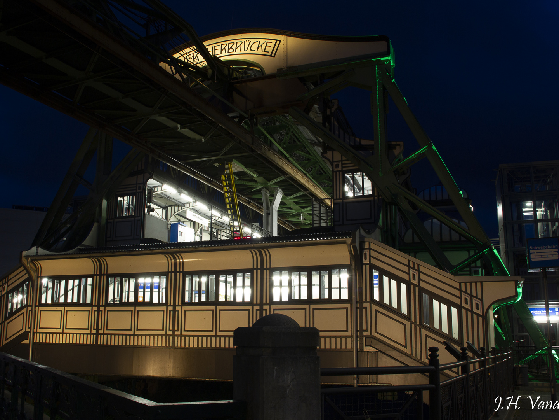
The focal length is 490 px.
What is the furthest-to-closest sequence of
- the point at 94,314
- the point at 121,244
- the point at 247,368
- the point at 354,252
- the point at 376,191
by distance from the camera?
1. the point at 121,244
2. the point at 376,191
3. the point at 94,314
4. the point at 354,252
5. the point at 247,368

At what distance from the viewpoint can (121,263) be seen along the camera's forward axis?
1757 cm

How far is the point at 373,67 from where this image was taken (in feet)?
62.2

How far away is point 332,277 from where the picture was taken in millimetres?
14931

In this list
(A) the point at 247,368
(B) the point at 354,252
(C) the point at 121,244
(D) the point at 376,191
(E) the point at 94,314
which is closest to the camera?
(A) the point at 247,368

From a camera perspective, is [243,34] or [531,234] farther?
[531,234]

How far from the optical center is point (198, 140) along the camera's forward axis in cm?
2099

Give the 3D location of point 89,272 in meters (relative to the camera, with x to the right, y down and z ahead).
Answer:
(-7.12, 2.35, 18.12)

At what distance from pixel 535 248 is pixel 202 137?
1344 cm

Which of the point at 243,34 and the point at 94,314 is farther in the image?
the point at 243,34

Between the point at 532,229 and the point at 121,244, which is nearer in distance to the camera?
the point at 121,244

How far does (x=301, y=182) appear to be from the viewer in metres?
25.7

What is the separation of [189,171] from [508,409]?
17.9 meters

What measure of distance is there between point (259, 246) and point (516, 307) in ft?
36.5

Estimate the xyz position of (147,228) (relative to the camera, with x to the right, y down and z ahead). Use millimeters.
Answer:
(-6979, 975, 25609)

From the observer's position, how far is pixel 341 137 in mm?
25189

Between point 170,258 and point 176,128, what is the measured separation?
233 inches

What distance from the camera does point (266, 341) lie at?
162 inches

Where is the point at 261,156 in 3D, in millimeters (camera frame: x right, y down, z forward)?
(-812, -2457, 22207)

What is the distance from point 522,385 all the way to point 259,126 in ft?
50.5

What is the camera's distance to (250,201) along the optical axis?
31.1 meters

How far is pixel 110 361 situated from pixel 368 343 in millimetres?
9191

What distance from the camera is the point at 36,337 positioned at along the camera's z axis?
61.1 ft
